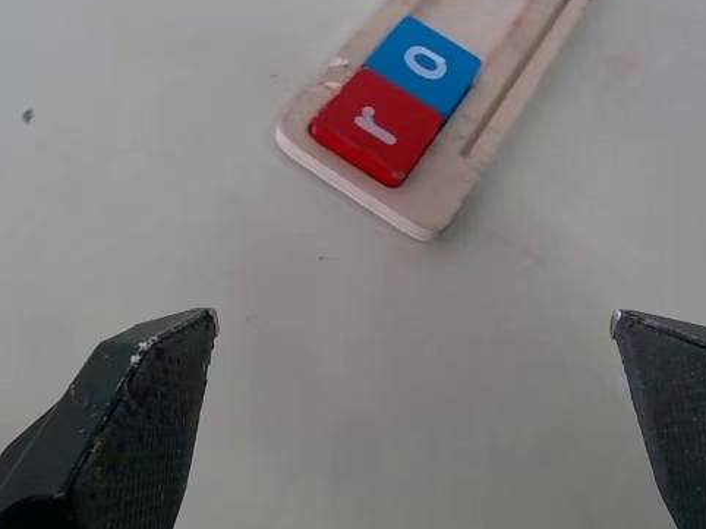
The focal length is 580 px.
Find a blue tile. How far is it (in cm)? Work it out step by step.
Position in the image: (416, 57)
Edges: (386, 38), (467, 91)
Span in pixels = sqrt((467 - 386)**2 + (91 - 38)**2) = 97 px
True span ~ 3.2 cm
Depth = focal length * true span / span in pixels = 580 * 3.2 / 97 = 19.1 cm
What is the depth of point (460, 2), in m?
0.21
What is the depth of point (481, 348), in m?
0.15
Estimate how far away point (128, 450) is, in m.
0.07
